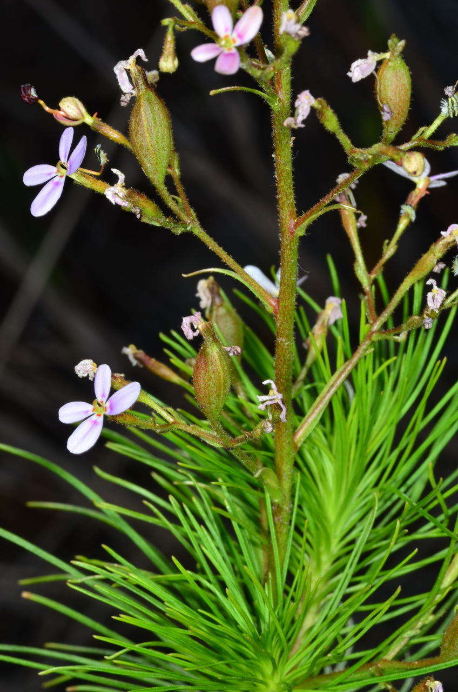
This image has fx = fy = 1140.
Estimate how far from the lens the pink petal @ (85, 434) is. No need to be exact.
13 centimeters
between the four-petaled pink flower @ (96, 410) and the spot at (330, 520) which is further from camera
the spot at (330, 520)
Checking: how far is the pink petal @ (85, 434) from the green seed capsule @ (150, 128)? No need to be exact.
3 centimeters
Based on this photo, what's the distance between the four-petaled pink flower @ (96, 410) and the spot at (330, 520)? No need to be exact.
4 centimeters
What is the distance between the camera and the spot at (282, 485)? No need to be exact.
14 centimeters
